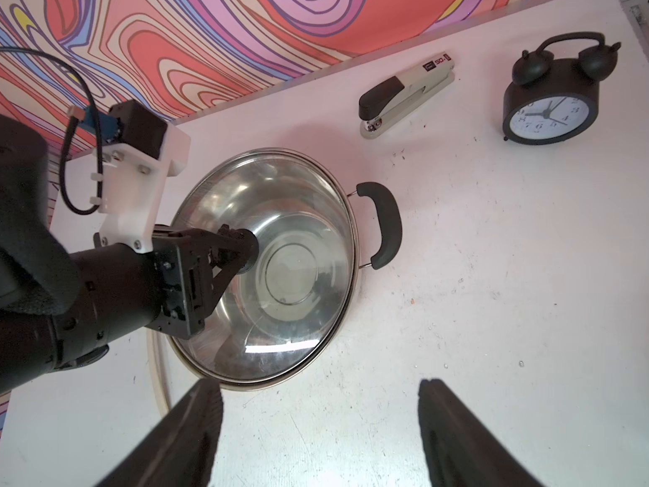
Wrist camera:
Q1. Is the shiny steel pot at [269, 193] sitting left or right of the fingertips? Reply in plain English.
A1. Easy: left.

Q2. How much more must the gripper move forward for its fingers to be level with the black pot handle at [384, 201], in meters? Reply in plain English.
A2. It's 0.211 m.

Q3. Before grasping the black pot handle at [384, 201], should you move the gripper right? (yes/no)
A3. Yes

